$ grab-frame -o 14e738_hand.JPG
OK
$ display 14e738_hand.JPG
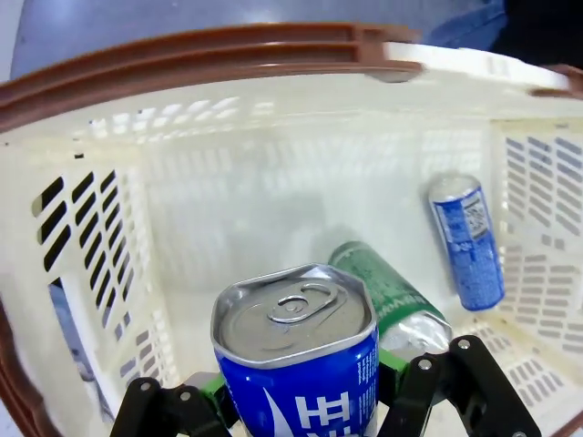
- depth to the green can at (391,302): 192 millimeters.
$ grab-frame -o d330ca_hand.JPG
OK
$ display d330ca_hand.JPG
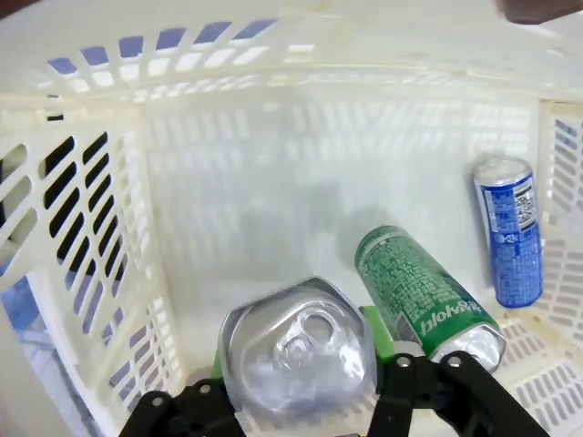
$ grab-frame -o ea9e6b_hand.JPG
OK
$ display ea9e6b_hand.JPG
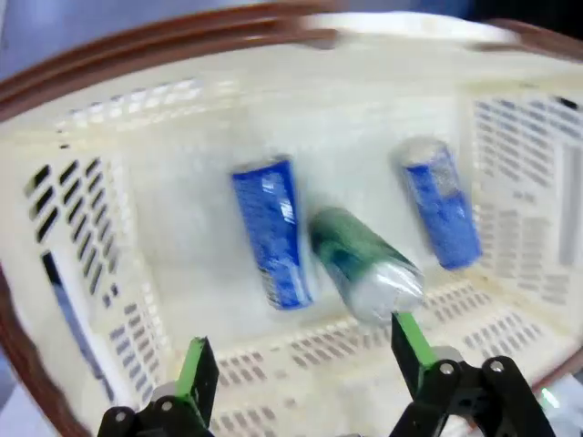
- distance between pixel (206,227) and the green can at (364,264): 156 millimeters.
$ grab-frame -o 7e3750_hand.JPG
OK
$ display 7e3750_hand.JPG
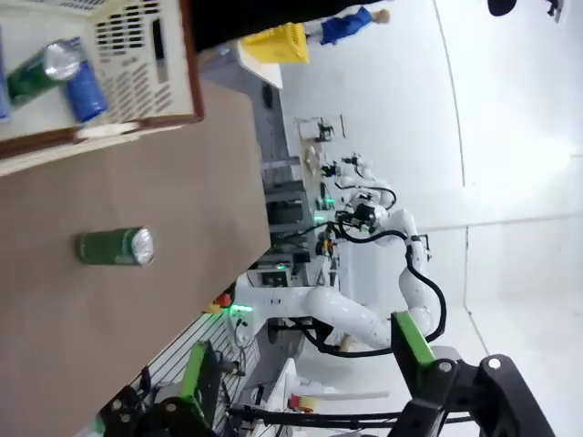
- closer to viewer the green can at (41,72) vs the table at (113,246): The green can.
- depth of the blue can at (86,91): 381 millimeters.
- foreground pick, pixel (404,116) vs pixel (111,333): Pixel (111,333).
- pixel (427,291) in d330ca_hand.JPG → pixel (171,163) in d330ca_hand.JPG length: 185 millimeters.
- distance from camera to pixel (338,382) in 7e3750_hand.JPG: 3597 millimeters.
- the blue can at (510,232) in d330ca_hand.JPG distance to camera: 227 millimeters.
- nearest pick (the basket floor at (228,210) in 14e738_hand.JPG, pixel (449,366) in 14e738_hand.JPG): Pixel (449,366) in 14e738_hand.JPG.
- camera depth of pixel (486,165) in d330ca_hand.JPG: 242 millimeters.
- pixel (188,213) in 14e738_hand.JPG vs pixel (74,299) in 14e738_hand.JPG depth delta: 134 millimeters.
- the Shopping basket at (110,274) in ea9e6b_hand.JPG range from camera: 210 millimeters.
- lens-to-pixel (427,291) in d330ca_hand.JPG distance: 172 millimeters.
